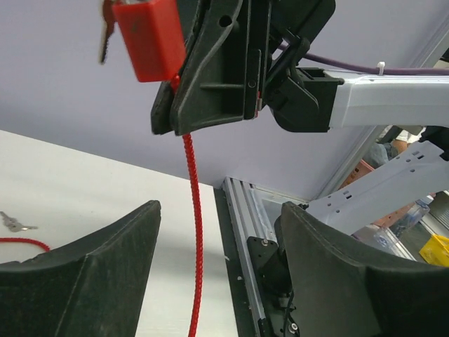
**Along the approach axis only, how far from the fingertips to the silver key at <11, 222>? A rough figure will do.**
approx. 4 in

